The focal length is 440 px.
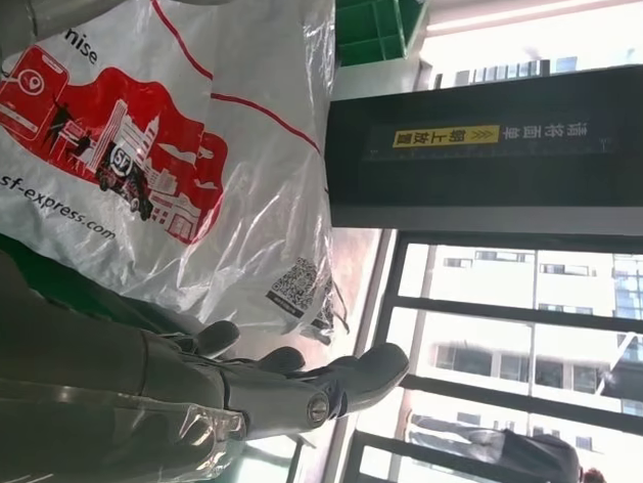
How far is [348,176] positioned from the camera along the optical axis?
0.438 metres

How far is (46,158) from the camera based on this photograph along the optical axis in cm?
17.8

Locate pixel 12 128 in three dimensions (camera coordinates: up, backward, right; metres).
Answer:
(0.045, -0.166, -0.123)

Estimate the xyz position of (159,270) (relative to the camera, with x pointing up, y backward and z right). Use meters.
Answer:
(-0.017, -0.248, -0.093)

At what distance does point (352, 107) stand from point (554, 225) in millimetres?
240

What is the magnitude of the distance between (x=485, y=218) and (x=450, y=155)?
0.228ft

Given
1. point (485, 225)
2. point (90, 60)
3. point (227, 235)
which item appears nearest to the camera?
point (90, 60)

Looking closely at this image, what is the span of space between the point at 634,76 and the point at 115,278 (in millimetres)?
431

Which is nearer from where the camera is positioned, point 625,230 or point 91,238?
point 91,238

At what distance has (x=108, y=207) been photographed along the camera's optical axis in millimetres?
211

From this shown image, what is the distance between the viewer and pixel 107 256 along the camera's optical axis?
0.728 feet

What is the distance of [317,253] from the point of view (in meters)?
0.344

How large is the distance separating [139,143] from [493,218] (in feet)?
0.926

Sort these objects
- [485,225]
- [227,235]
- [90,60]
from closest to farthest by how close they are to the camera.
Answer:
[90,60]
[227,235]
[485,225]

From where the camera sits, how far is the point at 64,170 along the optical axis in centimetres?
18.6

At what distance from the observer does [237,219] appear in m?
0.283

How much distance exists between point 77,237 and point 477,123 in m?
0.353

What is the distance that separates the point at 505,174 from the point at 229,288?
246 mm

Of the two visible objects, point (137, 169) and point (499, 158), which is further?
point (499, 158)

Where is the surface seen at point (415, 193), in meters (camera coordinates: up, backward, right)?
(0.042, -0.398, 0.082)

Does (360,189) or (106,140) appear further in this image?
(360,189)

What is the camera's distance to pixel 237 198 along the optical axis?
0.923ft

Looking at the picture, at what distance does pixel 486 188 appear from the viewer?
0.376 meters
